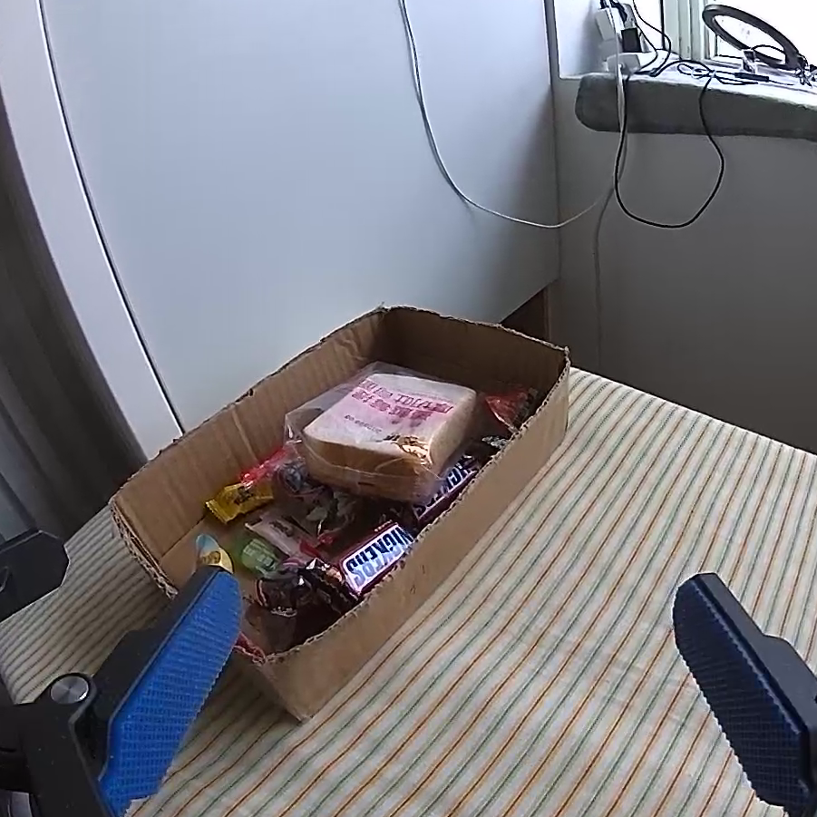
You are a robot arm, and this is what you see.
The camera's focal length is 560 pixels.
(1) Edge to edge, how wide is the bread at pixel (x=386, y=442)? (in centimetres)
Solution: 8.3 cm
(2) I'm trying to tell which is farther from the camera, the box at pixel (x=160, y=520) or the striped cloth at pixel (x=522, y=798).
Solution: the box
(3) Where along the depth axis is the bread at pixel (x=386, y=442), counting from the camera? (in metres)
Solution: 0.293 m
